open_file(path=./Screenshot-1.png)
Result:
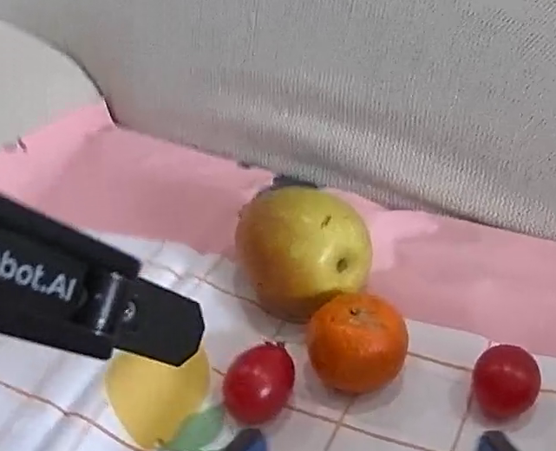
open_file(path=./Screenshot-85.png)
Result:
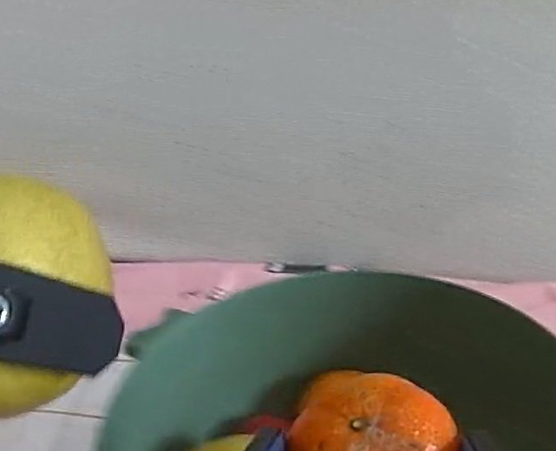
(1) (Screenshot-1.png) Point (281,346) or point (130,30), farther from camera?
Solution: Seen from the camera, of point (281,346) and point (130,30) the further one is point (130,30).
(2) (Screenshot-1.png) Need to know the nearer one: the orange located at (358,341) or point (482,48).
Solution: Between the orange located at (358,341) and point (482,48), the one more in the foreground is the orange located at (358,341).
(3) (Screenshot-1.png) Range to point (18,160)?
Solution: Point (18,160) sits 46.2 centimetres from the camera.
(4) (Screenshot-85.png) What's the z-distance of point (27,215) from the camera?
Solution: Judging by eye, point (27,215) is 14.3 centimetres from the camera.
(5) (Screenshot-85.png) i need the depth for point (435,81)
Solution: The distance between the camera and point (435,81) comes out to 47.1 centimetres.
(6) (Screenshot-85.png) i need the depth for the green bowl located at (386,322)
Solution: Seen from the camera, the green bowl located at (386,322) lies at a depth of 31.2 centimetres.
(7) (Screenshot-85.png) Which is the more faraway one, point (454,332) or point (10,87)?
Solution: Ranking point (454,332) and point (10,87) by depth, the farther comes out as point (10,87).
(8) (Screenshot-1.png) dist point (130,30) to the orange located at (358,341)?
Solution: As the crow flies, point (130,30) to the orange located at (358,341) is 34.8 centimetres.
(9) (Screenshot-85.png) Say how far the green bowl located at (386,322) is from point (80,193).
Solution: Taking depth into account, the green bowl located at (386,322) and point (80,193) are 30.5 centimetres apart.
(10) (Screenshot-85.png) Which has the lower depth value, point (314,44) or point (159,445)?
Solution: Looking at point (314,44) and point (159,445), what sits nearer the lens is point (159,445).
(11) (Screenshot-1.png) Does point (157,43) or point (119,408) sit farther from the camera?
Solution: When point (157,43) and point (119,408) are compared by camera distance, the farther is point (157,43).
